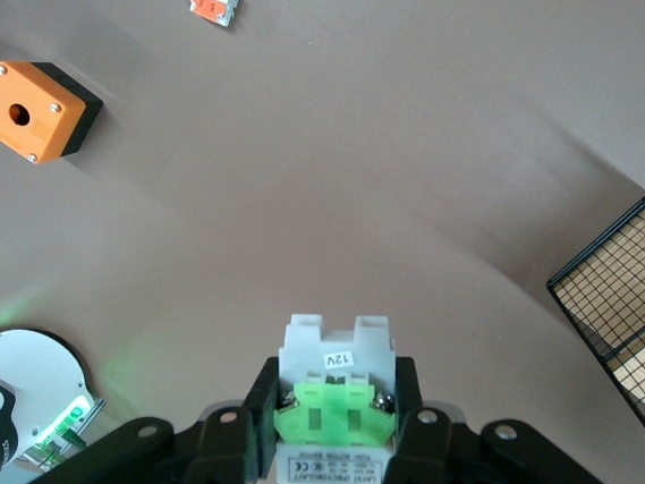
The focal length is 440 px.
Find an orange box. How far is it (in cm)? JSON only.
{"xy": [49, 112], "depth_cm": 43.8}
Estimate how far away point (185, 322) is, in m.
0.593
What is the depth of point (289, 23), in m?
0.454
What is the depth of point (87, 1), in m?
0.456
